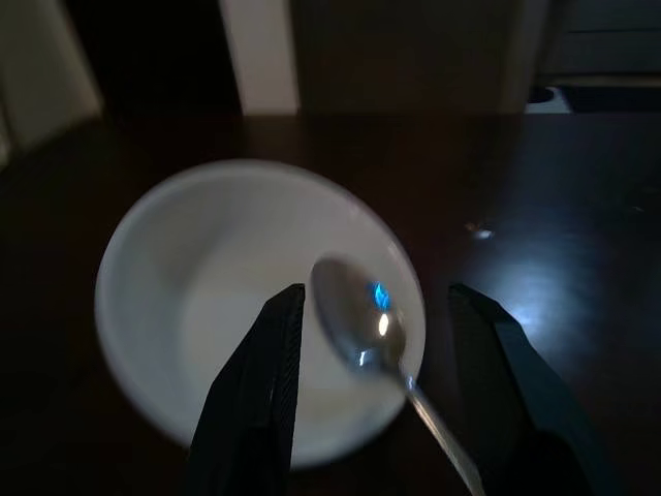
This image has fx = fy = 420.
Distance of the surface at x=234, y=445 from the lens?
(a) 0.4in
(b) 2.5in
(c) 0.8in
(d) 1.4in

b

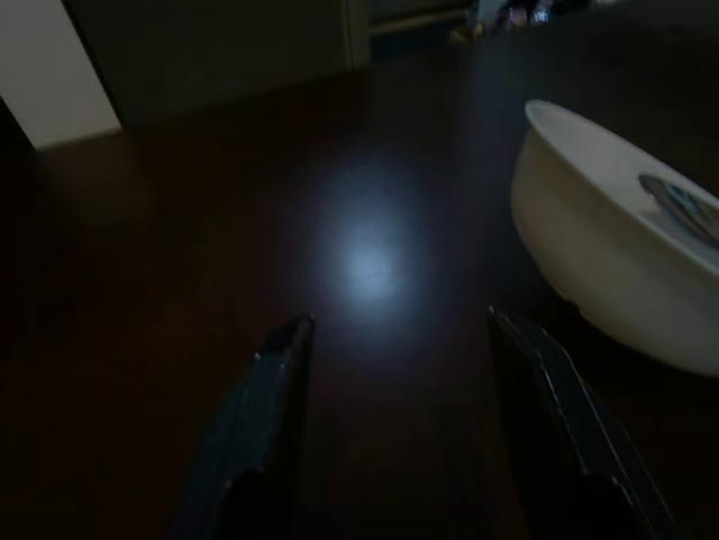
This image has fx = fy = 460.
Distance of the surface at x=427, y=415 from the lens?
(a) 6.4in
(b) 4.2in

a

